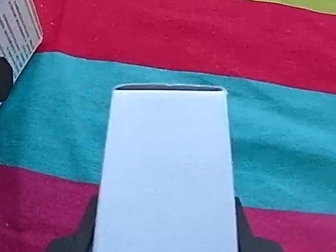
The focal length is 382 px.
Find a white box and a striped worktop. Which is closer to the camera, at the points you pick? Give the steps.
White box: at (165, 218), depth ~ 8.9 cm
Striped worktop: at (285, 32), depth ~ 19.6 cm
Depths: 8.9 < 19.6
Closer: white box
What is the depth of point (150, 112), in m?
0.108
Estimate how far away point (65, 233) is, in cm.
12.6
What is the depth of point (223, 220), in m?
0.088
